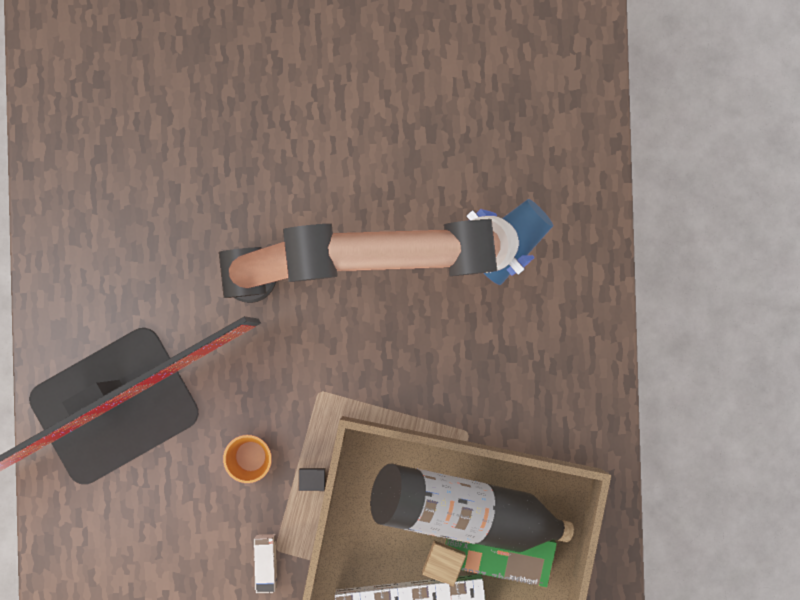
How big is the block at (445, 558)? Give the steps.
True span ≈ 4.9 cm
Opposite edges: (437, 579), (450, 547)
Span in the image = √((450 − 437)² + (579 − 547)²) = 35 px
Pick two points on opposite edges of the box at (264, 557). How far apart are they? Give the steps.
True span ≈ 8.3 cm
Opposite edges: (264, 535), (266, 591)
Span in the image = √((266 − 264)² + (591 − 535)²) = 56 px
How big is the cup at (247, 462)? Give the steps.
True span ≈ 7.3 cm
Opposite edges: (247, 435), (247, 482)
Span in the image = 482 − 435 = 47 px
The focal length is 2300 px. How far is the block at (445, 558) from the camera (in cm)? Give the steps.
Distance = focal length × true span ÷ span in the image = 2300 × 4.9 ÷ 35 = 322.0 cm
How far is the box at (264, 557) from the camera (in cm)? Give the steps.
Distance = focal length × true span ÷ span in the image = 2300 × 8.3 ÷ 56 = 340.9 cm
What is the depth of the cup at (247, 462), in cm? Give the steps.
Distance = focal length × true span ÷ span in the image = 2300 × 7.3 ÷ 47 = 357.2 cm
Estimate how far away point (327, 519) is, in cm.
341.7
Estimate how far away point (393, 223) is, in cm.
349.1
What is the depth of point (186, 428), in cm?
347.6
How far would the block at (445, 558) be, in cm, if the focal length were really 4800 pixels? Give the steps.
Distance = focal length × true span ÷ span in the image = 4800 × 4.9 ÷ 35 = 672.0 cm
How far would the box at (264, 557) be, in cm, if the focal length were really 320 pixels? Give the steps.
Distance = focal length × true span ÷ span in the image = 320 × 8.3 ÷ 56 = 47.4 cm
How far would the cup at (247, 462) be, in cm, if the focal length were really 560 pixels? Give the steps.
Distance = focal length × true span ÷ span in the image = 560 × 7.3 ÷ 47 = 87.0 cm
